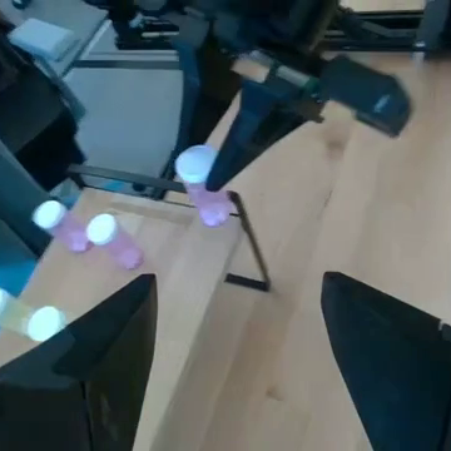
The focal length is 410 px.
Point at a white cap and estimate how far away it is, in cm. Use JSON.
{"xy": [197, 158], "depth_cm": 25.9}
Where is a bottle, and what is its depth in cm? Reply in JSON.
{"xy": [107, 233], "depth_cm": 33.7}
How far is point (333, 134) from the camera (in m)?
0.58
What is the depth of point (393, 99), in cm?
18.0
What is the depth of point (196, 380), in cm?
45.8
